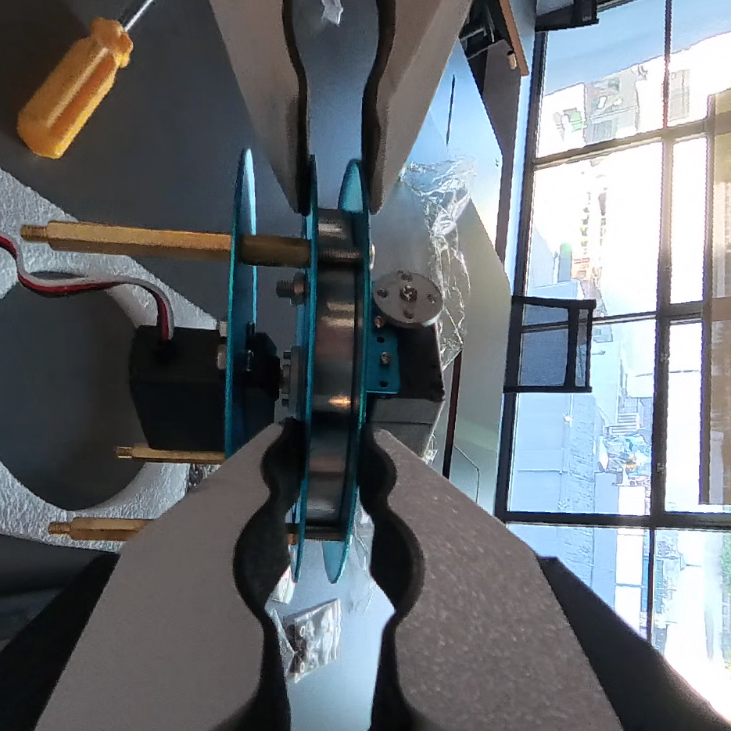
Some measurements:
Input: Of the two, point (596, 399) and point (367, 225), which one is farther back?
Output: point (596, 399)
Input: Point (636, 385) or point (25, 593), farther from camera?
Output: point (636, 385)
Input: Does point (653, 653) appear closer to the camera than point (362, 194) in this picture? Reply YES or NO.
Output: YES.
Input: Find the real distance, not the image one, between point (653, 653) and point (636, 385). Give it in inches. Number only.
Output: 156.6
